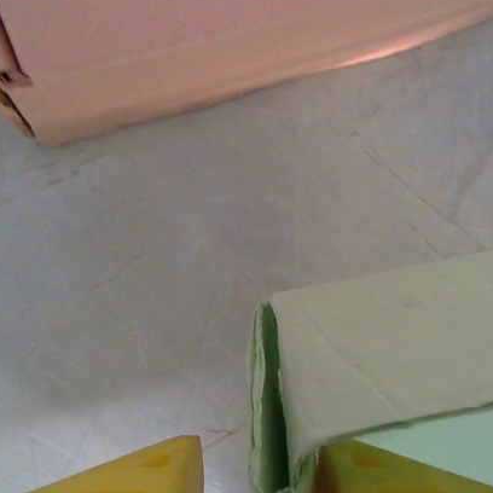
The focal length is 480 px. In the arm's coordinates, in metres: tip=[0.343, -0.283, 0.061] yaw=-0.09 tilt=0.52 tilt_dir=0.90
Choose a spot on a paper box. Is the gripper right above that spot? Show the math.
Paper box: pixel (74, 64)
Spot straight below the gripper: (215, 408)
Gap right in the picture ≈ -0.034 m
Gap up in the picture ≈ 0.071 m
Picture right, in the arm's axes = (cos(yaw), sin(yaw)) = (cos(-0.09), sin(-0.09)) = (0.996, -0.090)
Picture up, in the arm's axes = (-sin(yaw), cos(yaw)) = (0.090, 0.996)
Move = gap right × picture right + gap up × picture up = -0.034 × (0.996, -0.090) + 0.071 × (0.090, 0.996) = (-0.027, 0.074) m
New position = tip + move = (0.343, -0.283) + (-0.027, 0.074) = (0.316, -0.209) m
Length of the move = √((-0.027)² + 0.074²) = 0.079 m
Lined up (within 0.02 m)? 0.079 ≥ 0.02, so no
